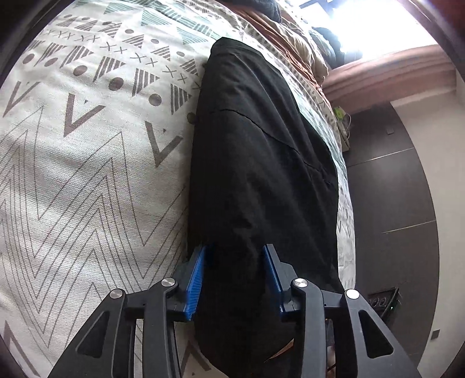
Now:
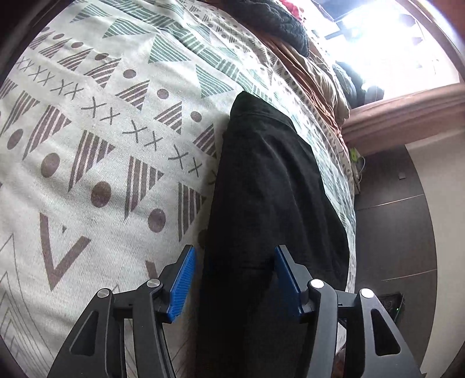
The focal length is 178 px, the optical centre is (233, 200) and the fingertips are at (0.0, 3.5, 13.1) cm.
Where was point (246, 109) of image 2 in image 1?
[223, 44]
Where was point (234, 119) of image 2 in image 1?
[213, 52]
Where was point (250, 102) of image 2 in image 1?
[226, 40]
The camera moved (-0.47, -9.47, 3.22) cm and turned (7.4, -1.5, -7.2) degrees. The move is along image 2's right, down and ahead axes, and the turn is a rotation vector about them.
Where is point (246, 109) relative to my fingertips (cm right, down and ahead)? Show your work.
Same point in image 1: (223, 44)
Lens distortion: too large to triangulate
Estimated depth ≈ 17.0 cm
Right of the camera ≈ 1.3 cm
Down from the camera ≈ -9.6 cm
From the fingertips = (right, down, depth) - fingertips = (1.3, -9.6, 17.0) - (0.0, 3.5, 13.1) = (1.3, -13.1, 3.9) cm
Between the fingers? no
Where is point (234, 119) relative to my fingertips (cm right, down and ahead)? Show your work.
Same point in image 1: (213, 52)
Lens distortion: too large to triangulate
Estimated depth ≈ 16.7 cm
Right of the camera ≈ 0.1 cm
Down from the camera ≈ -8.3 cm
From the fingertips = (right, down, depth) - fingertips = (0.1, -8.3, 16.7) - (0.0, 3.5, 13.1) = (0.1, -11.8, 3.6) cm
Between the fingers? no
